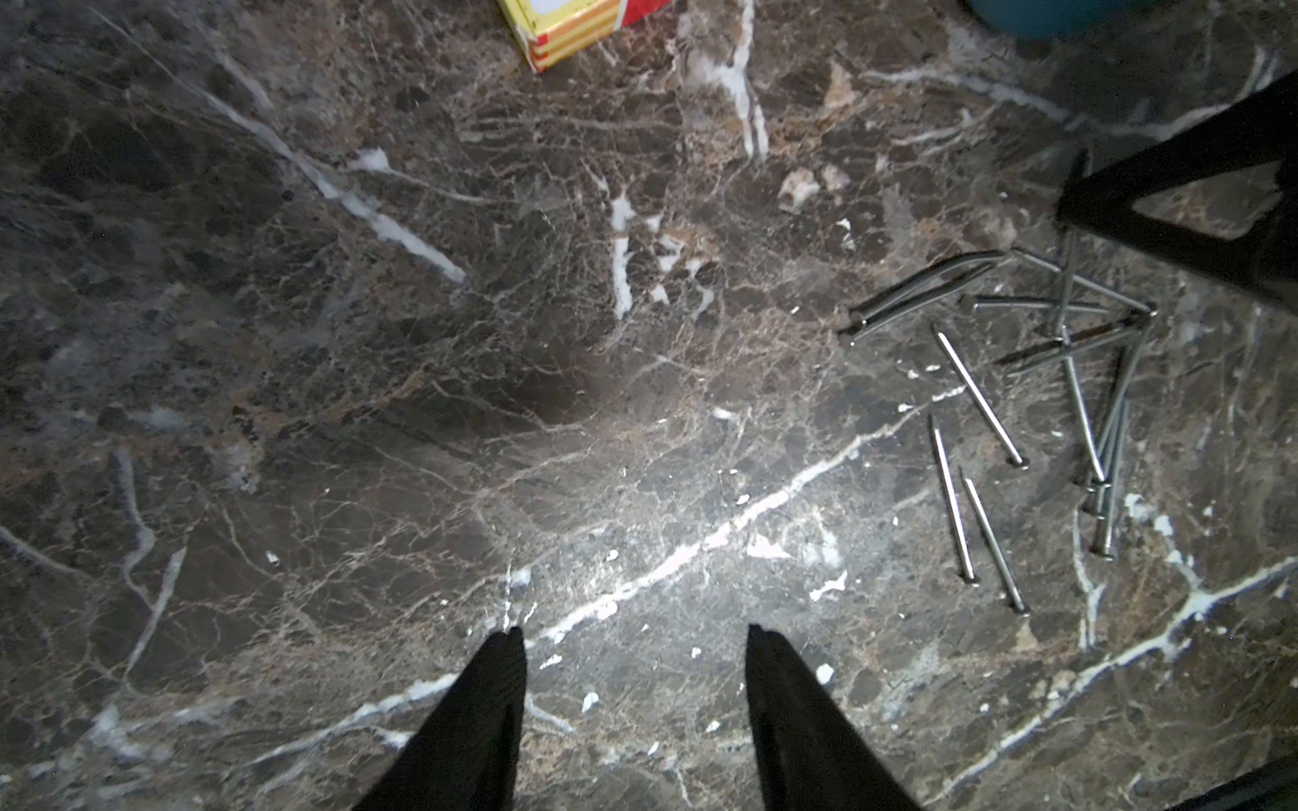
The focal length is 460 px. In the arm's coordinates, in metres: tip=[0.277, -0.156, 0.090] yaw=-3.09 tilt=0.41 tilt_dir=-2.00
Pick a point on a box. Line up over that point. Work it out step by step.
Box: pixel (561, 32)
Going straight down, the gripper lands at: (598, 516)
Offset right in the picture ≈ -0.011 m
Offset up in the picture ≈ 0.144 m
Picture right, in the arm's axes = (cos(yaw), sin(yaw)) = (cos(-3.09), sin(-3.09)) = (-0.999, -0.052)
Picture up, in the arm's axes = (-sin(yaw), cos(yaw)) = (0.052, -0.999)
Move = offset right × picture right + offset up × picture up = -0.011 × (-0.999, -0.052) + 0.144 × (0.052, -0.999) = (0.018, -0.143) m
Goal = tip + move = (0.277, -0.156) + (0.018, -0.143) = (0.295, -0.299) m
Length of the move = √(0.018² + (-0.143)²) = 0.144 m
Lined up before moving (within 0.02 m)? 0.144 ≥ 0.02, so no
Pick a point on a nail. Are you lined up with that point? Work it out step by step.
Nail: pixel (975, 392)
Going straight down, the gripper lands at: (598, 516)
Offset right in the picture ≈ 0.159 m
Offset up in the picture ≈ 0.039 m
Picture right, in the arm's axes = (cos(yaw), sin(yaw)) = (cos(-3.09), sin(-3.09)) = (-0.999, -0.052)
Picture up, in the arm's axes = (-sin(yaw), cos(yaw)) = (0.052, -0.999)
Move = offset right × picture right + offset up × picture up = 0.159 × (-0.999, -0.052) + 0.039 × (0.052, -0.999) = (-0.157, -0.047) m
Goal = tip + move = (0.277, -0.156) + (-0.157, -0.047) = (0.120, -0.203) m
Length of the move = √((-0.157)² + (-0.047)²) = 0.164 m
Lined up (within 0.02 m)? 0.164 ≥ 0.02, so no
